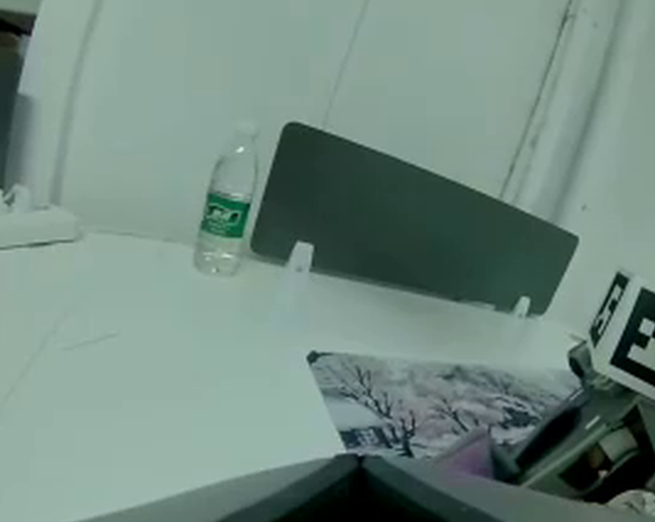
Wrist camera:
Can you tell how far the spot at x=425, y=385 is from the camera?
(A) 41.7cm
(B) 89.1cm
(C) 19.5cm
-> (A)
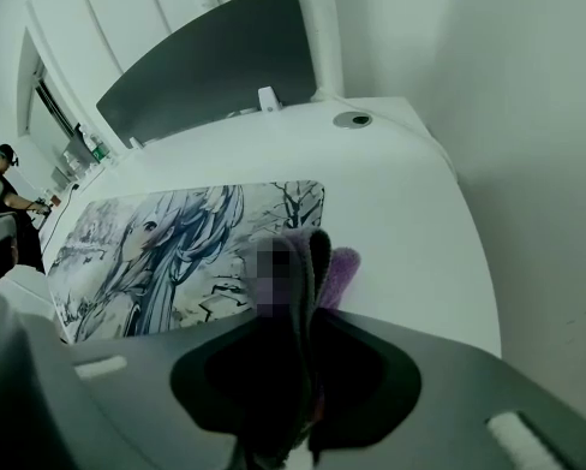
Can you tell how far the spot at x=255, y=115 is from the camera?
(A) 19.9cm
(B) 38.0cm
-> (B)
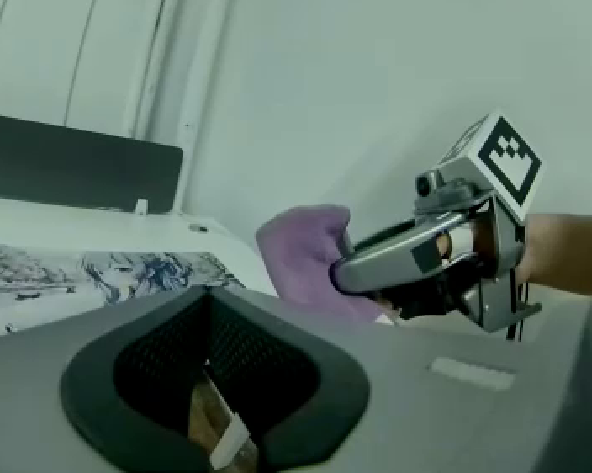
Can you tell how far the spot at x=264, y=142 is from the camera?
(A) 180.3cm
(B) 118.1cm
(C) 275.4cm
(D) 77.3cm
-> (D)
